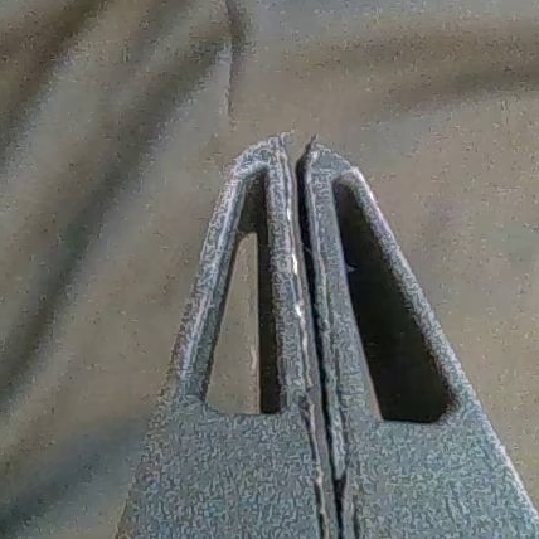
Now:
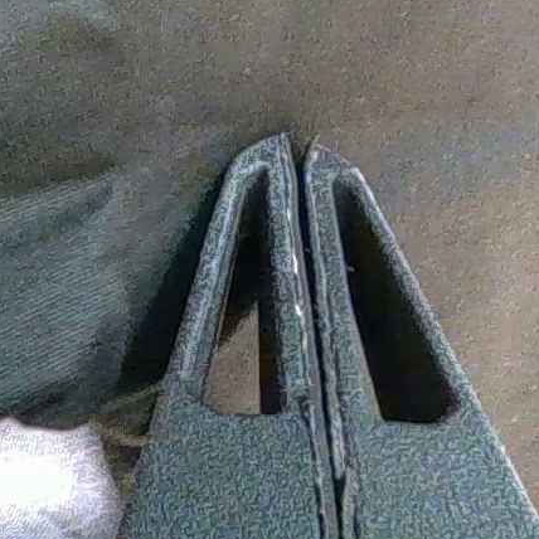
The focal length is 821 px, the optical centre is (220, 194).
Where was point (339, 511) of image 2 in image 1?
on the gripper
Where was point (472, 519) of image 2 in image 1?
on the gripper
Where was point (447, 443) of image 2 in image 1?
on the gripper
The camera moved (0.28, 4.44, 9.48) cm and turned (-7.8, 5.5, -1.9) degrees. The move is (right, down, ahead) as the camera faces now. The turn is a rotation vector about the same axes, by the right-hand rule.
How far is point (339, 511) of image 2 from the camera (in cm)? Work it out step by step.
In image 1: it moves with the camera, so can't triangulate
Depth by eye ≈ 7.3 cm
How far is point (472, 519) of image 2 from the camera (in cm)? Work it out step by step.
In image 1: it moves with the camera, so can't triangulate
Depth by eye ≈ 7.3 cm
